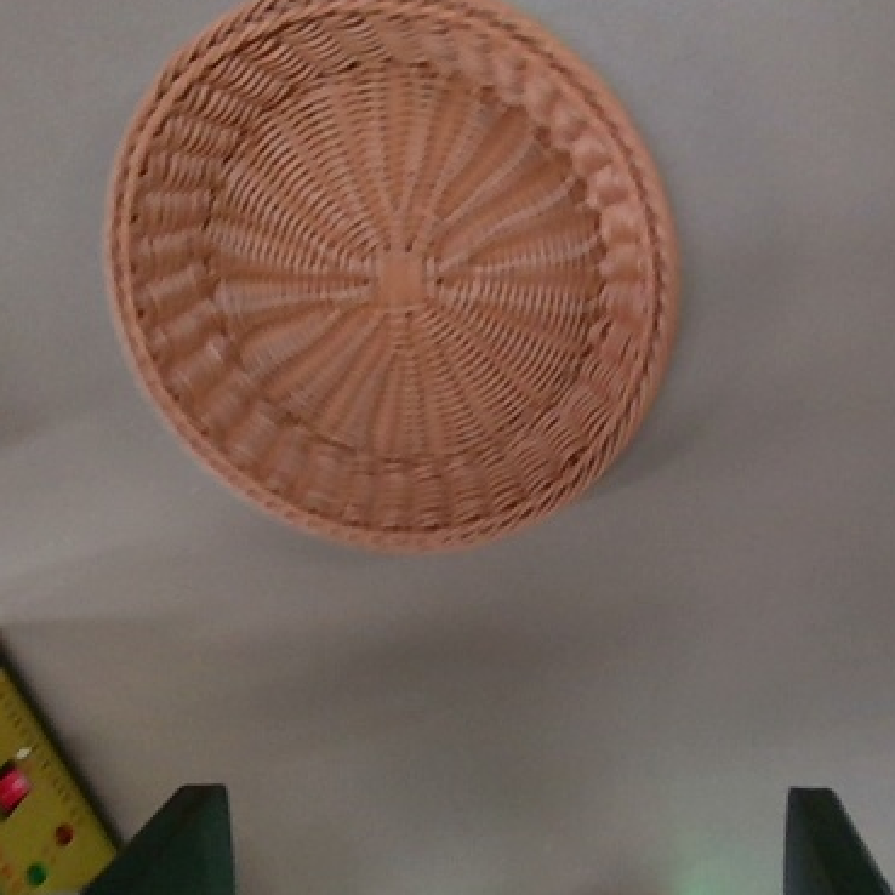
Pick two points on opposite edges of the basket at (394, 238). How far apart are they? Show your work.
Actual size ≈ 28.8 cm
Opposite edges: (107, 263), (677, 263)
Apparent size = 677 − 107 = 570 px
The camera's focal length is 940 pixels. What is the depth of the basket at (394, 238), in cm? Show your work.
Distance from the camera = focal length × actual size / apparent size = 940 × 28.8 / 570 = 47.5 cm
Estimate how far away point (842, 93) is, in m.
0.50
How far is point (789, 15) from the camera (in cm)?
48.5
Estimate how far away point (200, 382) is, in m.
0.52
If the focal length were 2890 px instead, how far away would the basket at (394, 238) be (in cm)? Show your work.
Distance from the camera = focal length × actual size / apparent size = 2890 × 28.8 / 570 = 146.0 cm
